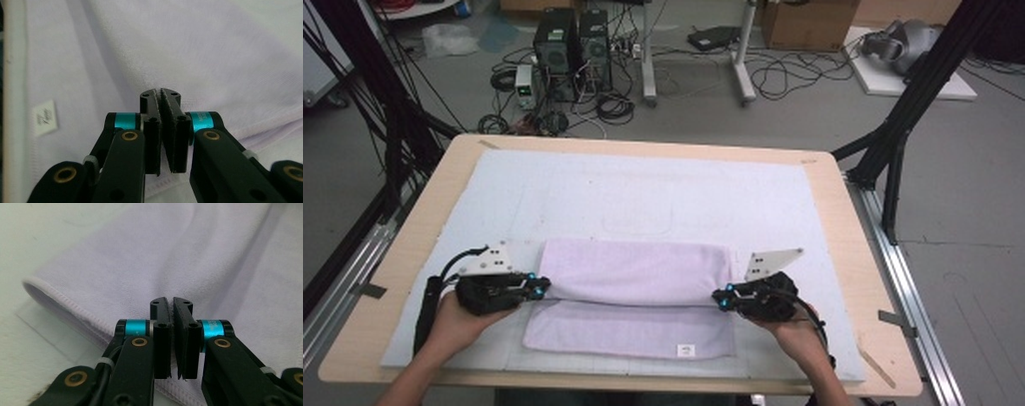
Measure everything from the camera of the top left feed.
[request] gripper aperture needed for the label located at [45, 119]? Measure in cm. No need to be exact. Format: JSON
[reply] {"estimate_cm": 2}
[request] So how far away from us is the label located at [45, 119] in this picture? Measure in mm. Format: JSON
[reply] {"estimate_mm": 161}
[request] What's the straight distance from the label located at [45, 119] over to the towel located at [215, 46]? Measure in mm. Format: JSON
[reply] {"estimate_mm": 172}
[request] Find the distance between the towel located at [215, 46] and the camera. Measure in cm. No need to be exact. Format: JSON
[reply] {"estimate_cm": 18}
